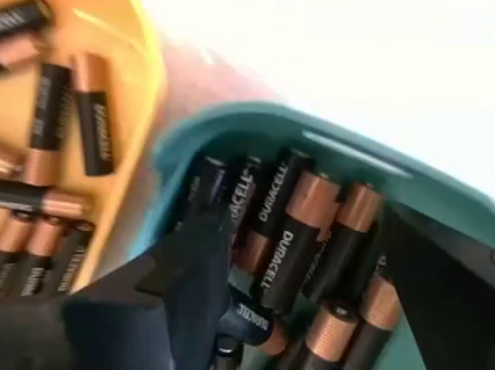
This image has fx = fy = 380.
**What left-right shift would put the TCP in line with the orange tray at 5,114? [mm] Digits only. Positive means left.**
106

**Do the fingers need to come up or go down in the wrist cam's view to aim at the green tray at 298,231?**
down

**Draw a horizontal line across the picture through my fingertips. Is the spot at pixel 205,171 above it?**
yes

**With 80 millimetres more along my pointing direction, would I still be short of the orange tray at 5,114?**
no

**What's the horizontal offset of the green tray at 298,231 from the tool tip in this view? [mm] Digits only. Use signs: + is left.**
2

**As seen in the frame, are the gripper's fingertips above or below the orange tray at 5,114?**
below

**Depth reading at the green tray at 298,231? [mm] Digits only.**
127

